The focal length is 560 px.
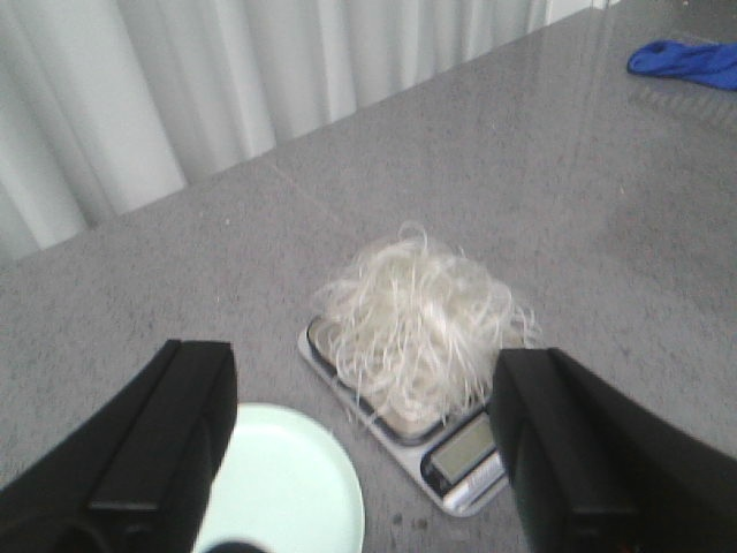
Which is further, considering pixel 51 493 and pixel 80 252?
pixel 80 252

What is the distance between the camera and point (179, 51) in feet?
2.097

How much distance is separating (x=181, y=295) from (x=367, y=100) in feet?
1.365

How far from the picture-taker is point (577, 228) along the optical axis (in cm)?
59.5

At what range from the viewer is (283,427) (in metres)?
0.434

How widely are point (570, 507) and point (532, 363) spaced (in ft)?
0.102

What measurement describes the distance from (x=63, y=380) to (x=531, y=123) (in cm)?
61.2

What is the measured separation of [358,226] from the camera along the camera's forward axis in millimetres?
623

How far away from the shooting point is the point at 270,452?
1.402 feet

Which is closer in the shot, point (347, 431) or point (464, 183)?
point (347, 431)

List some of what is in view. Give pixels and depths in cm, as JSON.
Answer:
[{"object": "blue cloth", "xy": [685, 63], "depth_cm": 80.3}, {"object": "plate", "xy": [288, 497], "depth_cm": 40.3}]

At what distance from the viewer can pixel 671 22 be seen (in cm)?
94.6

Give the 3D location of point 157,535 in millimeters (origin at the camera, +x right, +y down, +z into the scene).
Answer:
(-27, 36, 73)

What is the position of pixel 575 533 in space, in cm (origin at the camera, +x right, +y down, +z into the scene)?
(2.7, 3.7, 7.6)

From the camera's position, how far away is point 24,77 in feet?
1.844

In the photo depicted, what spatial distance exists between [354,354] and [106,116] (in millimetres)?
398

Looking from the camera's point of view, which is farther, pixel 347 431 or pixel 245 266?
pixel 245 266

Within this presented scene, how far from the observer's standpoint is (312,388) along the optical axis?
0.472 metres
